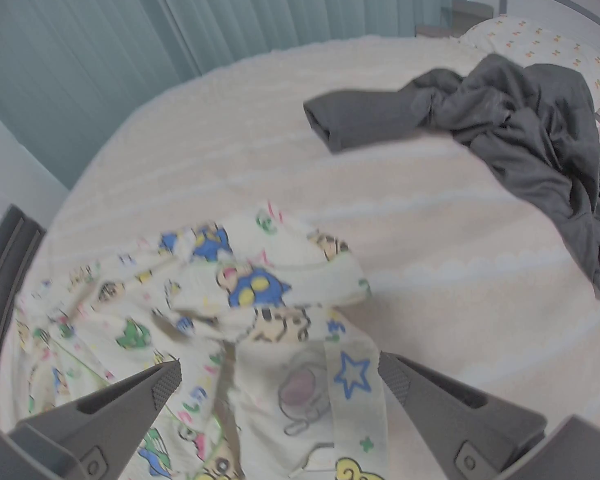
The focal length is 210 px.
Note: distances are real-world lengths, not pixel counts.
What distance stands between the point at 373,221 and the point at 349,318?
8.8cm

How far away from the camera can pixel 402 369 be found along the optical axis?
2.87 inches

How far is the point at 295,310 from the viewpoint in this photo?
129 mm

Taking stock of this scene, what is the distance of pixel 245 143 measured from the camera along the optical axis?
30.2 centimetres

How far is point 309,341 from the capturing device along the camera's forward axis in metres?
0.119

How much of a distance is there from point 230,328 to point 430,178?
230 mm

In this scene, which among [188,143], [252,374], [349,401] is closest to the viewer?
[349,401]

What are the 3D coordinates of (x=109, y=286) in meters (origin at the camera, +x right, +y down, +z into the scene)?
(-0.220, 0.051, 0.182)

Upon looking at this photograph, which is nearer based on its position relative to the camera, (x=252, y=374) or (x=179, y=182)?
(x=252, y=374)

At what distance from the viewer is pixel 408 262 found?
0.159 m

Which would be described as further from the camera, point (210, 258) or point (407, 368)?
point (210, 258)

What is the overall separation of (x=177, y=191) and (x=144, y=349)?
21.7 cm

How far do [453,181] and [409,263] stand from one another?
0.114 meters

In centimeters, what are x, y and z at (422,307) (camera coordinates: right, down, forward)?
(9.1, 4.7, 13.9)

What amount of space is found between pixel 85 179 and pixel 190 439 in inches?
31.29

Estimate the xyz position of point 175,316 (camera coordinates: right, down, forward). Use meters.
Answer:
(-0.083, 0.051, 0.121)

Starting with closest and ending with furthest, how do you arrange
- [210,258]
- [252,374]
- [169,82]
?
[252,374] → [210,258] → [169,82]

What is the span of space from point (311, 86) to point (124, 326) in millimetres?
507

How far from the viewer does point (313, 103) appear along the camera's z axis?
27.8cm

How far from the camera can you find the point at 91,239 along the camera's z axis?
26.8 cm

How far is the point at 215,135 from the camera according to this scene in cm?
34.3

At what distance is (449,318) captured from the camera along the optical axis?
131mm
